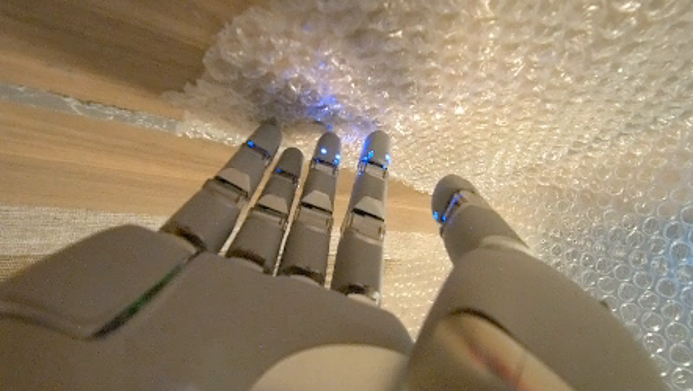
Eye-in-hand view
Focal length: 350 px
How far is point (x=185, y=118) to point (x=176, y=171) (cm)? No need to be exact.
Roughly 10 cm.
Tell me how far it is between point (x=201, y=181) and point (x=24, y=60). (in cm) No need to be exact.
Roughly 16 cm in a straight line.
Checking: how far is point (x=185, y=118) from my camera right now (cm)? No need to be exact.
I'd estimate 17 cm.
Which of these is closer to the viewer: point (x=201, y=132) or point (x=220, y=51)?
The nearer one is point (x=220, y=51).
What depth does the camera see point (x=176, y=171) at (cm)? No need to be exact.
Approximately 25 cm.
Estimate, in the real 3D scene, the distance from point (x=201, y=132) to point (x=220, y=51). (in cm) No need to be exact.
About 7 cm, straight-line.
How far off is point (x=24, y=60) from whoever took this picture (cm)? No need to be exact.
The camera is 13 cm from point (x=24, y=60).
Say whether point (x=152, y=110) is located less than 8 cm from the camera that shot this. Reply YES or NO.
NO
